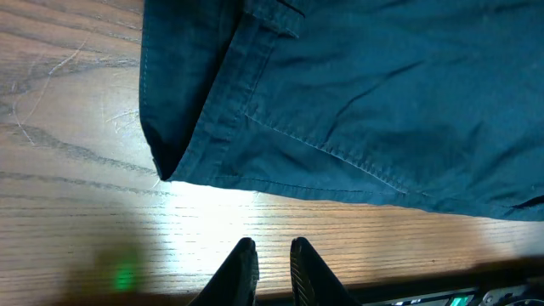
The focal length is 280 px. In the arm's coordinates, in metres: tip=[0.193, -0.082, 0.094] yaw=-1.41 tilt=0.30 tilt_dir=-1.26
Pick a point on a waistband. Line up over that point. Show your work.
Waistband: at (229, 101)
Going straight down, the gripper lands at: (231, 152)
Offset right in the picture ≈ 0.000 m
Offset up in the picture ≈ 0.032 m
Picture right, in the arm's axes = (cos(yaw), sin(yaw)) = (cos(-1.41), sin(-1.41)) = (0.160, -0.987)
Picture up, in the arm's axes = (-sin(yaw), cos(yaw)) = (0.987, 0.160)
Move = offset right × picture right + offset up × picture up = 0.000 × (0.160, -0.987) + 0.032 × (0.987, 0.160) = (0.032, 0.005) m
New position = tip + move = (0.193, -0.082) + (0.032, 0.005) = (0.225, -0.077) m
Length of the move = √(0.032² + 0.005²) = 0.032 m
Lined up before moving (within 0.02 m)? 0.032 ≥ 0.02, so no
